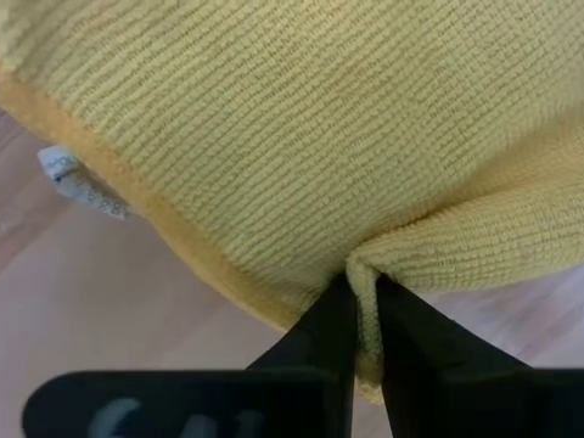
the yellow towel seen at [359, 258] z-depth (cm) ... 10
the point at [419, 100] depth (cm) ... 9
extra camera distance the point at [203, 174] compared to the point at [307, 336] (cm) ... 2
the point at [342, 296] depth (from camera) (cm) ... 9
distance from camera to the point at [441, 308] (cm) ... 12
